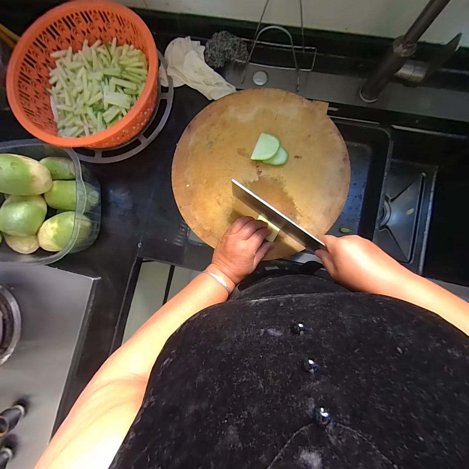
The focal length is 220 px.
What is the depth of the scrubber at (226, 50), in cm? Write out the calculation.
Edges: (203, 52), (248, 52)
Actual span: about 10.5 cm
Span in the image = 248 - 203 = 45 px
Distance from the camera = focal length * actual span / span in the image = 220 * 10.5 / 45 = 51.3 cm
